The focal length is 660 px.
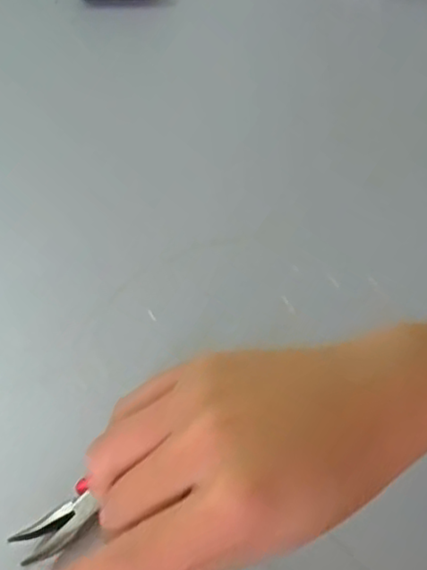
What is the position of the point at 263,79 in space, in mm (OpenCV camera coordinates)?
(77, -318, 995)

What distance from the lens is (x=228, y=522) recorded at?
8.03 inches

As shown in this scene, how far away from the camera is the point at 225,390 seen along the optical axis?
0.224 m

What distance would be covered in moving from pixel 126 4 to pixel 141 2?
2.1cm

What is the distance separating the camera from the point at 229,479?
0.667 feet

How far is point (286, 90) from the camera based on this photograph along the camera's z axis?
1.004 metres

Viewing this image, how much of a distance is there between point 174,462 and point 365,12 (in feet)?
2.776

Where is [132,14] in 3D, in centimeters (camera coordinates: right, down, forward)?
(-11.1, -37.1, 87.8)

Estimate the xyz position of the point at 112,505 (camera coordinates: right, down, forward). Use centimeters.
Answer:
(-3.5, 7.5, 23.4)

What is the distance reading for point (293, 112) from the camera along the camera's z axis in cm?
102.4

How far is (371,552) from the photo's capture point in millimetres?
297

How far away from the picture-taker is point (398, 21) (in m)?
0.899

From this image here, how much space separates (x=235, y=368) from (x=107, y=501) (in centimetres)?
6.5

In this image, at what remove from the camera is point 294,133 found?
3.431 feet

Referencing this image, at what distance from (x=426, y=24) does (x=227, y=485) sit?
34.27 inches

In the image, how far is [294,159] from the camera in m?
1.076
